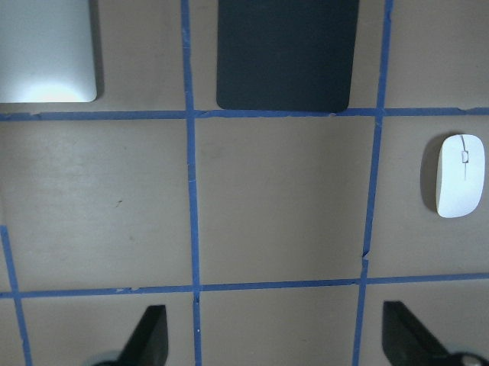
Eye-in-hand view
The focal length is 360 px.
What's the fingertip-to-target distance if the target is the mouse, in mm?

403mm.

